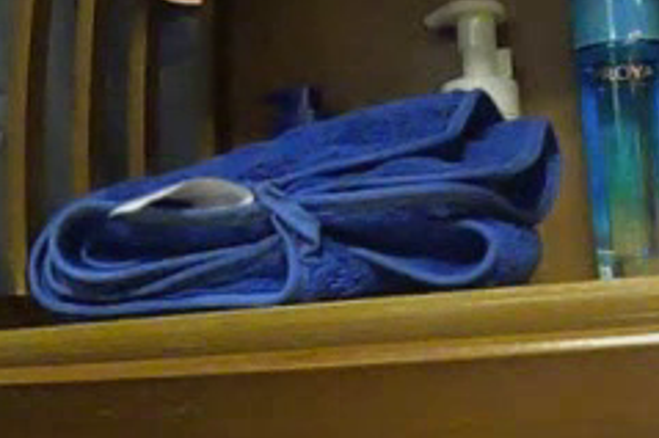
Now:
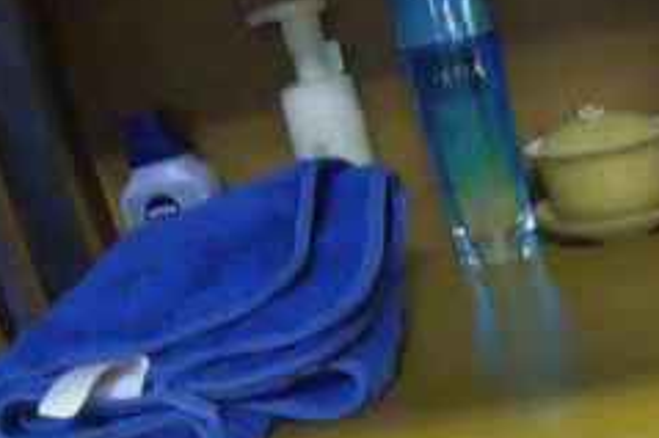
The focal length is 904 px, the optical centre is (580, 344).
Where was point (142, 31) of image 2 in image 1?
[318, 20]
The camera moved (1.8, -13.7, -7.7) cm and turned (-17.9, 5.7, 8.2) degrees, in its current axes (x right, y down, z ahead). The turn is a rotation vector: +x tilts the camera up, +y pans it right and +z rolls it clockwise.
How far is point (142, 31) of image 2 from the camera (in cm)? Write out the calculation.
In image 1: (318, 20)
Lens distortion: too large to triangulate
Depth ≈ 51.0 cm
